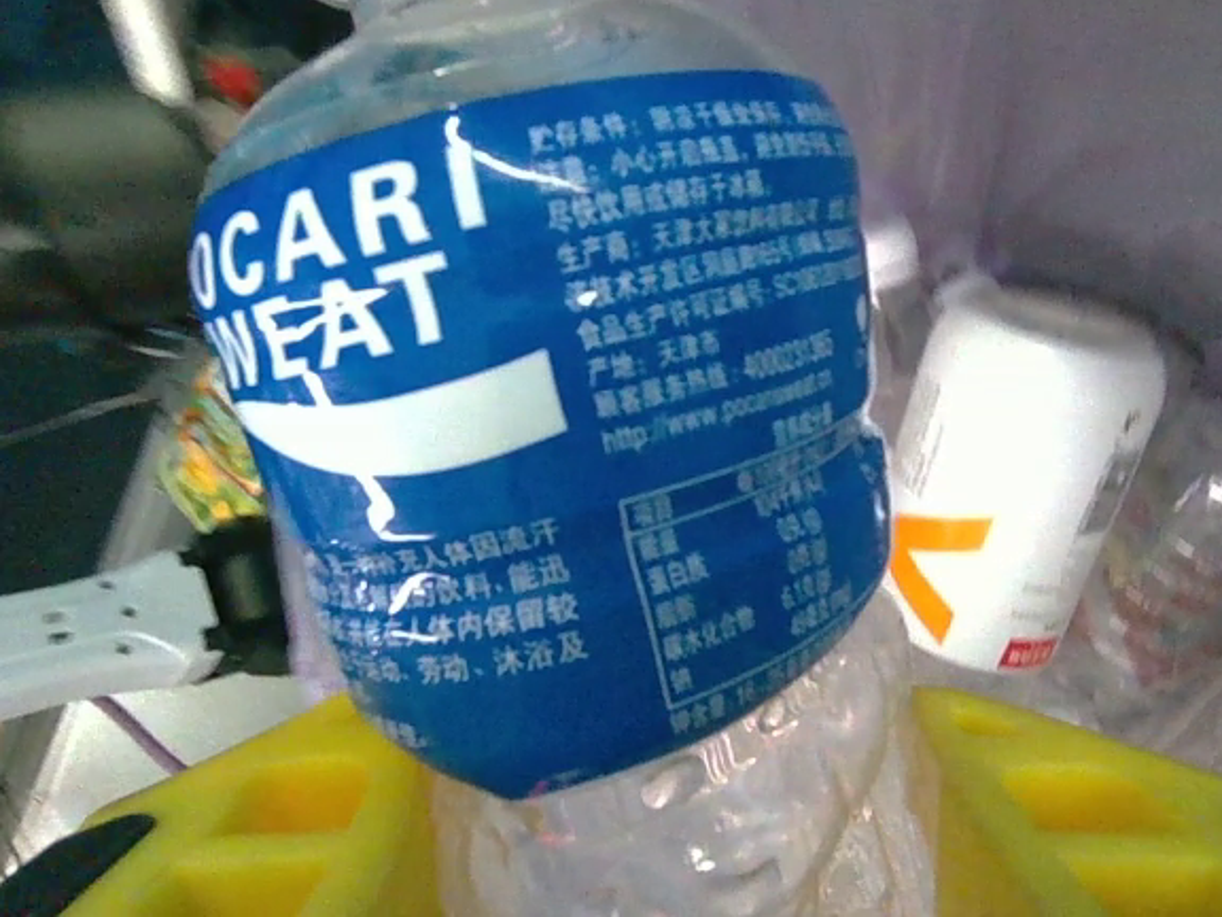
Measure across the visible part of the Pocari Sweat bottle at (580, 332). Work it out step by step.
Real size ~ 5.5 cm
Edge pixels: (224, 366), (866, 305)
Size in pixels = sqrt((866 - 224)**2 + (366 - 305)**2) = 645 px
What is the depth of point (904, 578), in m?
0.254
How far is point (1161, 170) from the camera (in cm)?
26.8
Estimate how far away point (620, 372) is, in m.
0.060
